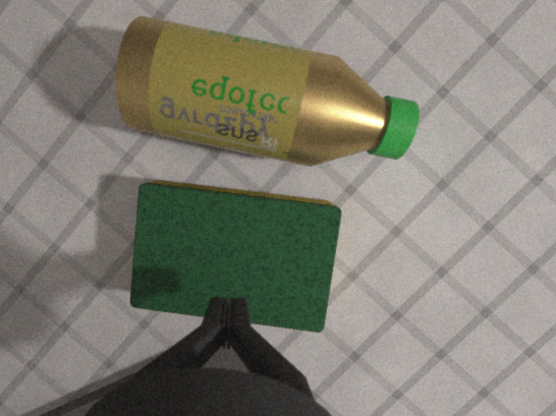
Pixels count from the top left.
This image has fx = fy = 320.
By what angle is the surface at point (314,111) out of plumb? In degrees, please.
81°
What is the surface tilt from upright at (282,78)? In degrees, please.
76°
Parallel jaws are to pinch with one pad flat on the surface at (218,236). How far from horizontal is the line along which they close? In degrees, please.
90°
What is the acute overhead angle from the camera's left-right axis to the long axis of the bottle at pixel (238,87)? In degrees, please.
13°
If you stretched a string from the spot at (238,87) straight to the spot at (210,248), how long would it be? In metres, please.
0.086 metres
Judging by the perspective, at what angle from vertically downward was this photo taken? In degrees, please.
10°
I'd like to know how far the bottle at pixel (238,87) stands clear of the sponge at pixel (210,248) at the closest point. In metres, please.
0.019 metres
